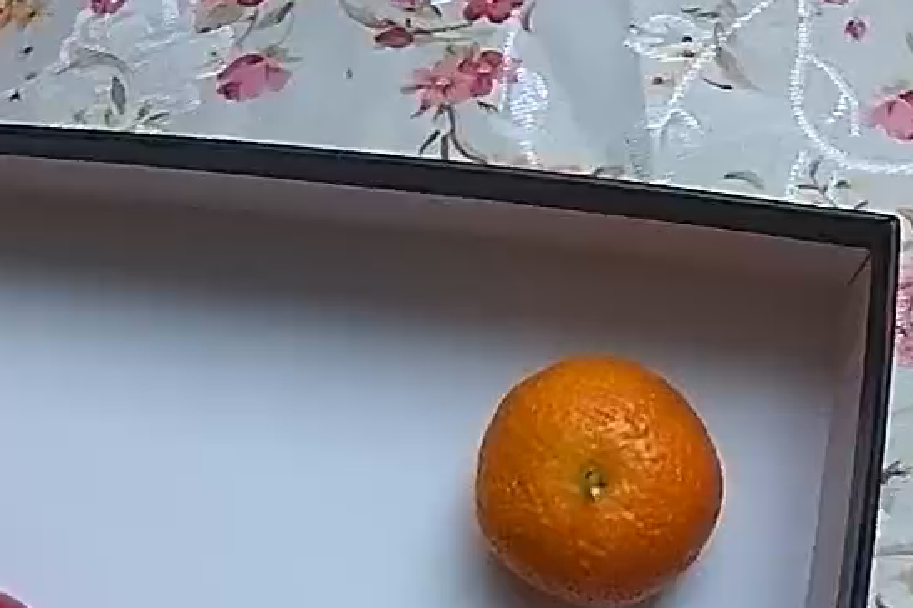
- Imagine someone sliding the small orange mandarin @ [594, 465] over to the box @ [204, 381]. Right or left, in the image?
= left
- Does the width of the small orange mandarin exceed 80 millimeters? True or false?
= false
